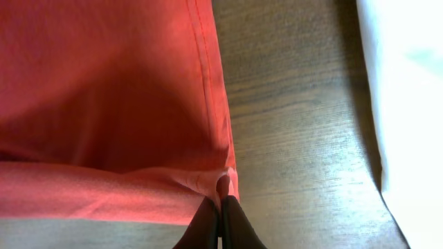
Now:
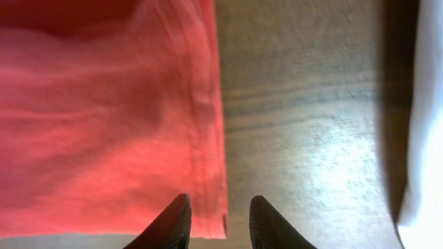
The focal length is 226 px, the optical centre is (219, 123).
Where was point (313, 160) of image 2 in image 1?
[301, 137]
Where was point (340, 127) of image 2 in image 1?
[320, 109]
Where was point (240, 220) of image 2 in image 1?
[247, 194]
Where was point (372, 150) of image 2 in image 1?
[348, 126]
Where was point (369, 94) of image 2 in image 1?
[338, 81]
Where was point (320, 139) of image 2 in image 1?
[304, 119]
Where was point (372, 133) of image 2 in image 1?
[346, 112]
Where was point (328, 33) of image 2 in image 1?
[299, 37]
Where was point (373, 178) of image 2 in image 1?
[354, 151]
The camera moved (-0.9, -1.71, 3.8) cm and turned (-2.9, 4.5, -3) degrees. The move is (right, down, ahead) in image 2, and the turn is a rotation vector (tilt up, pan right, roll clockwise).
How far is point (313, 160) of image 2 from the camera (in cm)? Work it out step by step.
In image 1: (301, 137)
Lens distortion: small
Corrected for the turn = (301, 137) rotated by (2.9, -4.5, 3) degrees = (281, 129)
Parallax in x = 281 - 313 = -32 px
Pixels from centre = 281 - 219 = 62 px
Depth = (focal length × move right - pixels from centre × move ahead) / parallax = (226 × (-0.9) - 62 × 3.8) / (-32) = (-203.4 - 235.6) / (-32) = -439 / (-32) = 13.7 cm
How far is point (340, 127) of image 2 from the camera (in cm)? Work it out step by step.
In image 1: (320, 109)
Lens distortion: small
Corrected for the turn = (320, 109) rotated by (2.9, -4.5, 3) degrees = (301, 103)
Parallax in x = 301 - 340 = -39 px
Pixels from centre = 301 - 219 = 82 px
Depth = (focal length × move right - pixels from centre × move ahead) / parallax = (226 × (-0.9) - 82 × 3.8) / (-39) = (-203.4 - 311.6) / (-39) = -515 / (-39) = 13.2 cm
